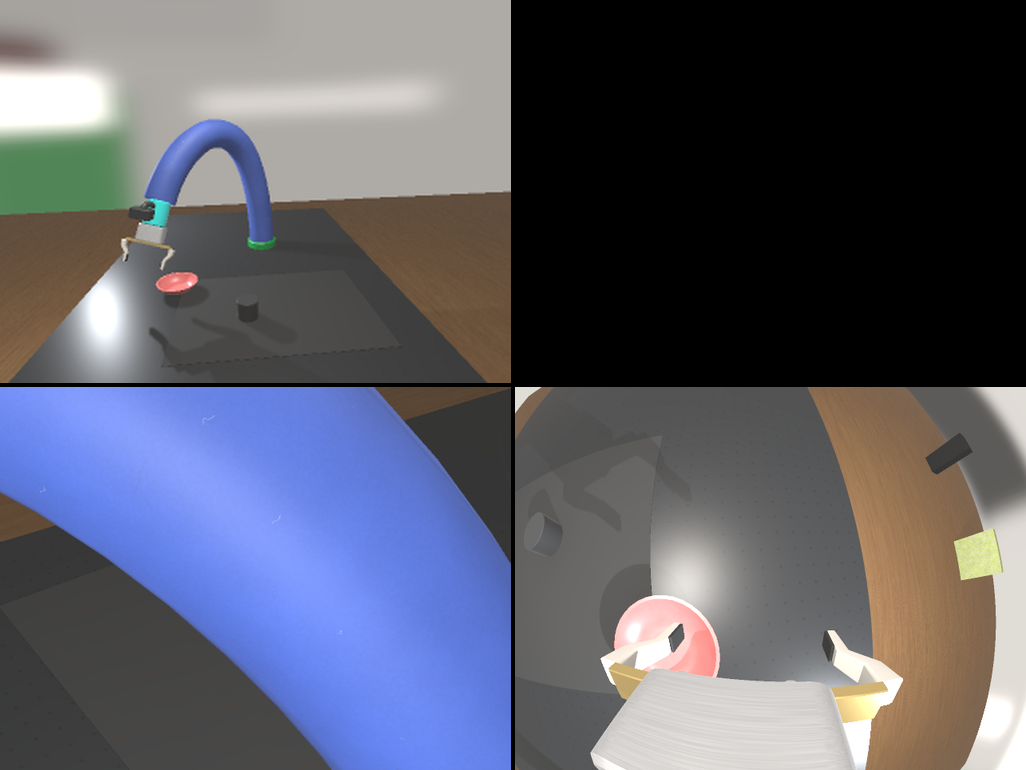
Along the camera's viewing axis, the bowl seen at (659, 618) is 16.3 cm out.
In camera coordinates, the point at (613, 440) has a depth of 17.6 cm.
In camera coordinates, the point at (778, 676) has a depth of 18.5 cm.
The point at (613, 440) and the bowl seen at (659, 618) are 25.9 cm apart.
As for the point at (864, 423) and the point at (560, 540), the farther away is the point at (864, 423).
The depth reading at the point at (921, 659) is 131.9 cm.
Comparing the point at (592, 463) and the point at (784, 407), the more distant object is the point at (784, 407).
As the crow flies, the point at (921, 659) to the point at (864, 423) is 245.3 cm.
